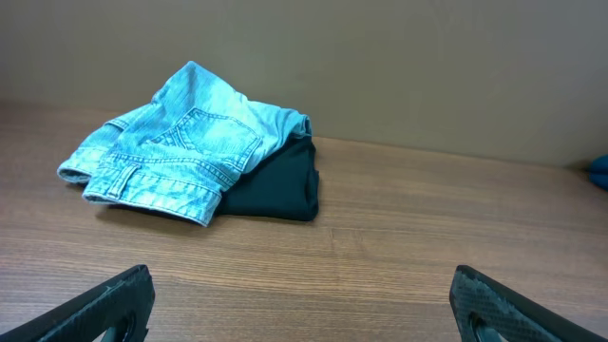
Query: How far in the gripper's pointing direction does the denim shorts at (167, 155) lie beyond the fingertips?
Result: 26.8 cm.
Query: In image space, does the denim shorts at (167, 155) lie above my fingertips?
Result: Yes.
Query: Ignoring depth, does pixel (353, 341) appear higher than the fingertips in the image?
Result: No.
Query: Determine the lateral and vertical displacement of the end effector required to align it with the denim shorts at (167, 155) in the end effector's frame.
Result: Left 16.3 cm, then down 7.2 cm.
